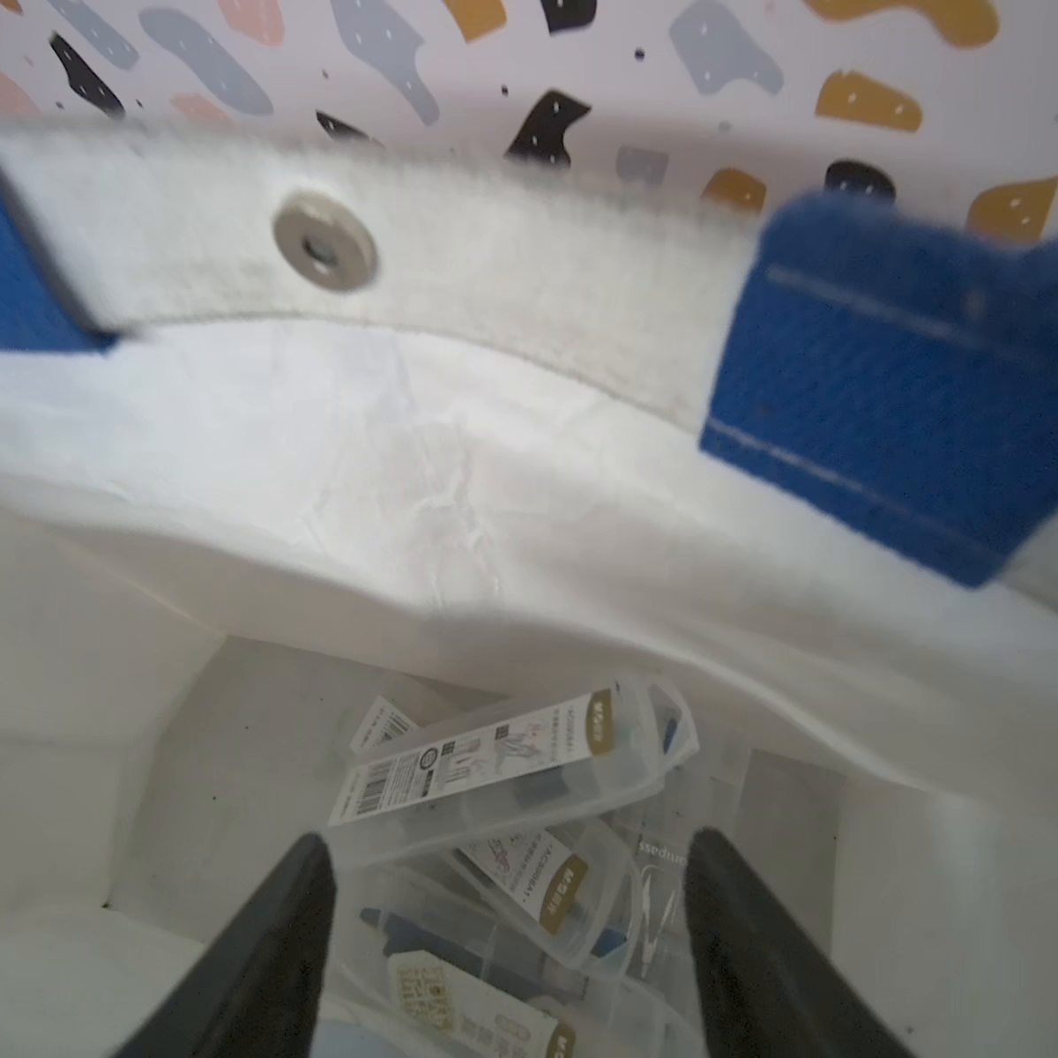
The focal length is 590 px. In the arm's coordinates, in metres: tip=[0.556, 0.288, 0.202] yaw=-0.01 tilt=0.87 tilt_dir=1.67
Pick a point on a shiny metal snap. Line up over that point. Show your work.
Shiny metal snap: at (325, 244)
Going straight down, the gripper lands at: (555, 824)
Offset right in the image ≈ -0.022 m
Offset up in the image ≈ 0.077 m
Image right, in the arm's axes = (cos(yaw), sin(yaw)) = (cos(-0.01), sin(-0.01)) = (1.000, -0.010)
Image up, in the arm's axes = (-sin(yaw), cos(yaw)) = (0.010, 1.000)
Move = offset right · image right + offset up · image up = -0.022 · (1.000, -0.010) + 0.077 · (0.010, 1.000) = (-0.021, 0.077) m
New position = tip + move = (0.556, 0.288) + (-0.021, 0.077) = (0.535, 0.365) m
Length of the move = √((-0.021)² + 0.077²) = 0.080 m
Lined up before the move (within 0.02 m)? 0.080 ≥ 0.02, so no
